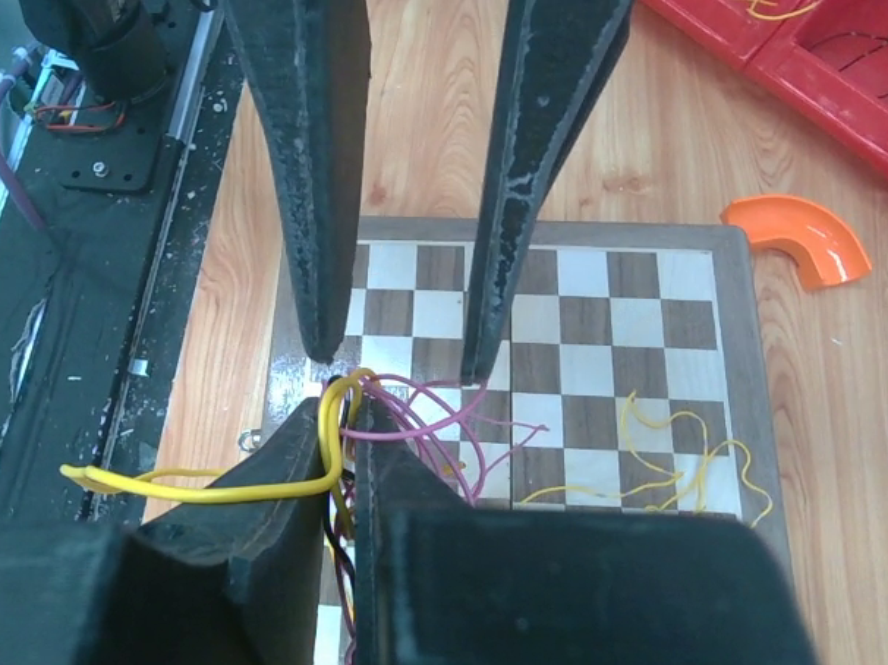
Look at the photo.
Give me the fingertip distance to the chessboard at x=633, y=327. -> ~27.7cm.
